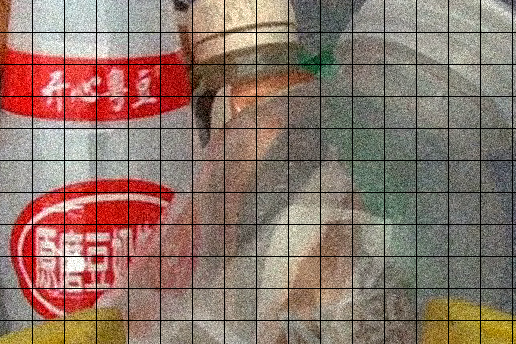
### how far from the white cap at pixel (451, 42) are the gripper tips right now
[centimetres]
around 7.1 cm

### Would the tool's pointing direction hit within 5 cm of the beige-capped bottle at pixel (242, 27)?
yes

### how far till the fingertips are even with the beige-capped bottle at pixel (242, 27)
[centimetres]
around 8.8 cm

